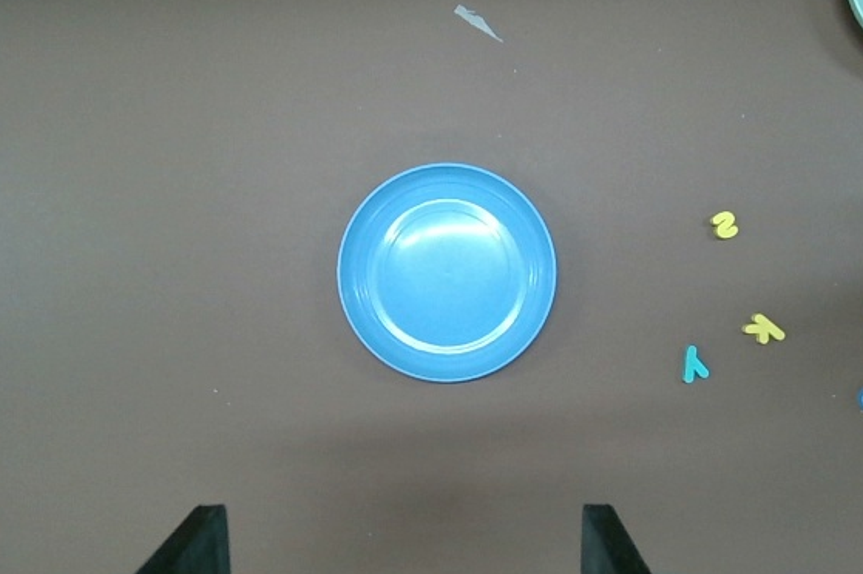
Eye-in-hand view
Sideways and up-down adjustment to point the claw at the blue plate at [448, 261], in inches? No need to be exact. Format: JSON Positive means left and down.
=> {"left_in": -1, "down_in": -2}
How far past the fingertips, in the pointing direction, is the blue plate at [448, 261], in inches? No need to be exact. Format: JSON
=> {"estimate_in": 16}
